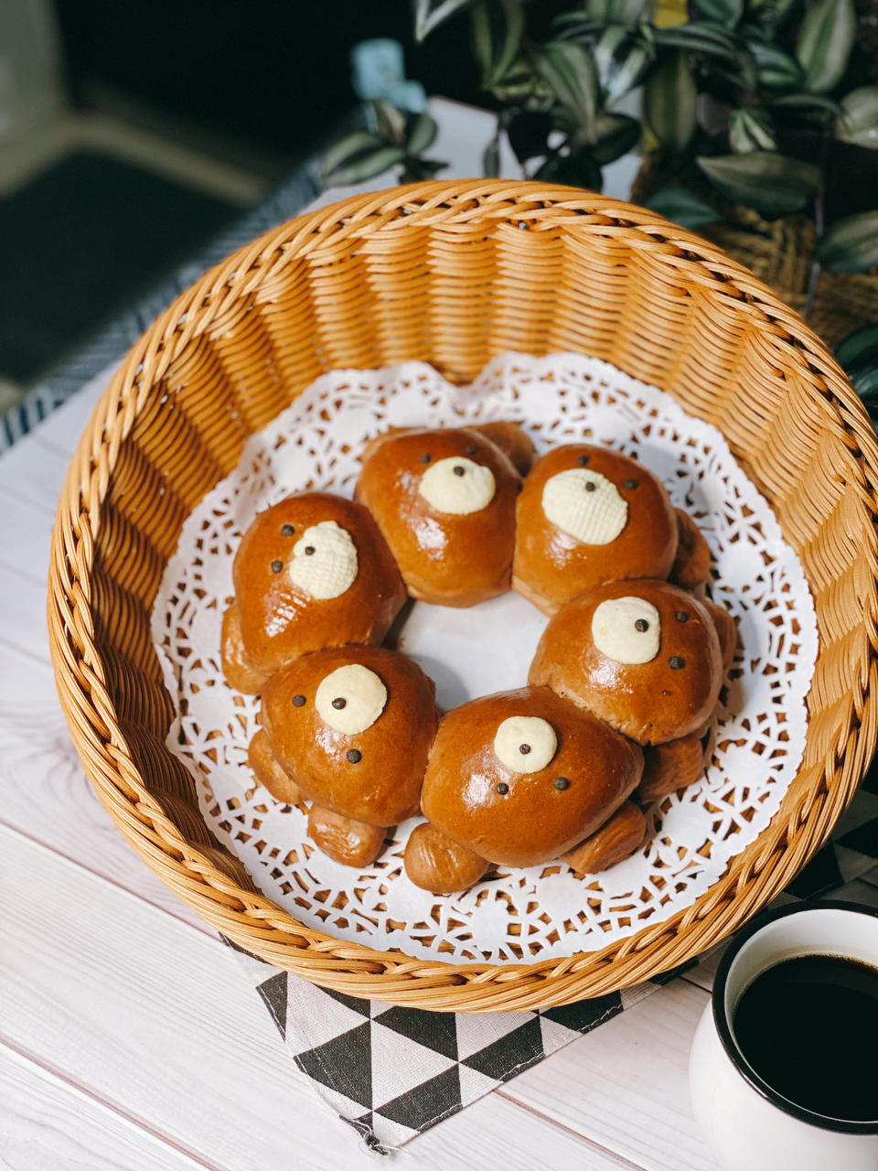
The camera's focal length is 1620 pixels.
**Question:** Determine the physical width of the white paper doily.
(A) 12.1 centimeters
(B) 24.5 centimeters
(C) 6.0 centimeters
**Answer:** (B) 24.5 centimeters

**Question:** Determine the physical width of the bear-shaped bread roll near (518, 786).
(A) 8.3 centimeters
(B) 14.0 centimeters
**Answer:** (A) 8.3 centimeters

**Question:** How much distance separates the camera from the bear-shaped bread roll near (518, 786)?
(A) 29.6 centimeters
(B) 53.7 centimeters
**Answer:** (B) 53.7 centimeters

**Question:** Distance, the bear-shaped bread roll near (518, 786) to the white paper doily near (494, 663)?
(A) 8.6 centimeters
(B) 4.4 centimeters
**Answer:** (A) 8.6 centimeters

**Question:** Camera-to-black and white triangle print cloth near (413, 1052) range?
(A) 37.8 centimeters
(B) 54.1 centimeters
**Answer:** (B) 54.1 centimeters

